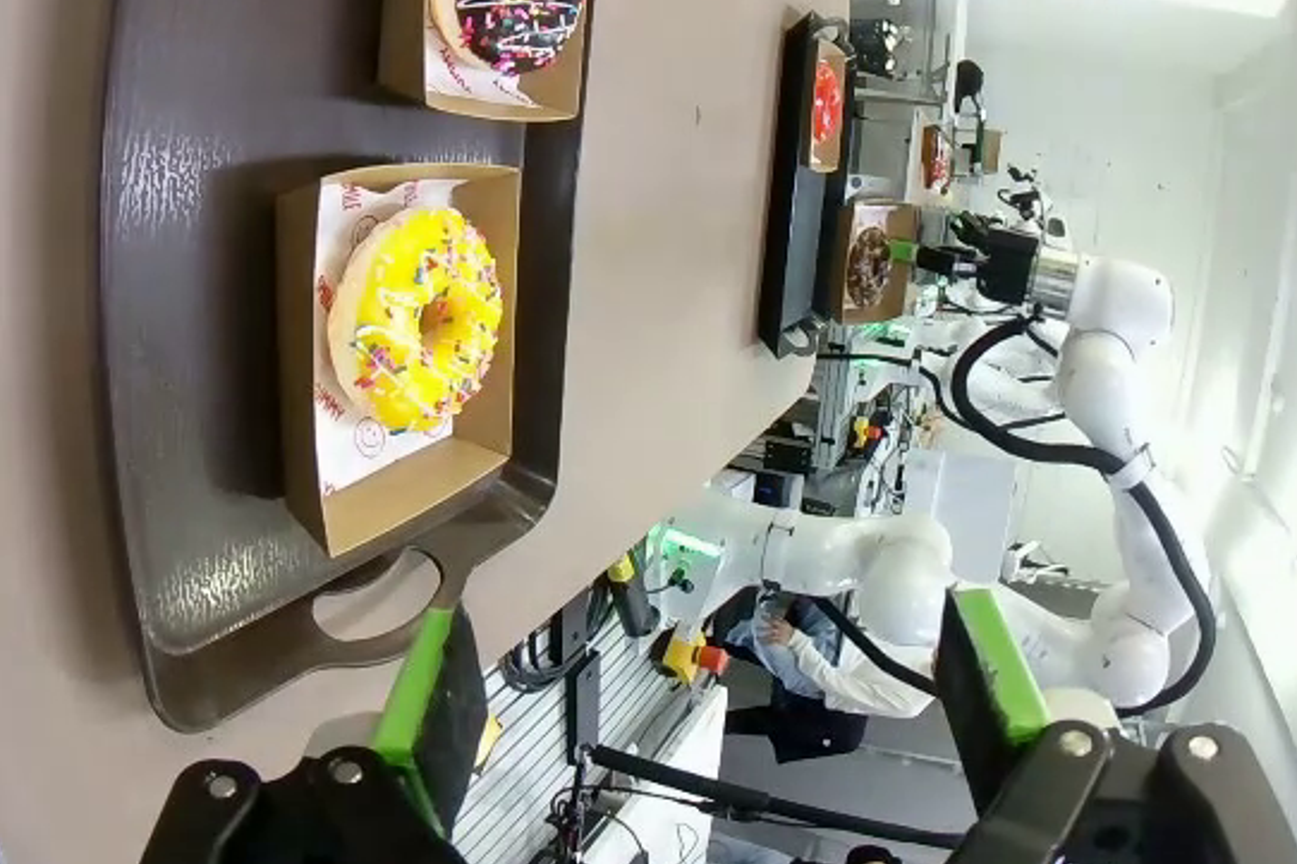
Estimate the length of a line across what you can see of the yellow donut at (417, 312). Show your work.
True size ≈ 8.8 cm
Opposite edges: (415, 211), (415, 429)
Size in the image = 429 − 211 = 218 px
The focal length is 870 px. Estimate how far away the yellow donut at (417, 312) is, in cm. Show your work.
Depth = focal length × true size / size in the image = 870 × 8.8 / 218 = 35.1 cm
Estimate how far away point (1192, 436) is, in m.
4.589
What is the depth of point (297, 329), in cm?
29.5
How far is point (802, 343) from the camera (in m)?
1.114
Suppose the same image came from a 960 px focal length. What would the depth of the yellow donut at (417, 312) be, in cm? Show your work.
Depth = focal length × true size / size in the image = 960 × 8.8 / 218 = 38.8 cm
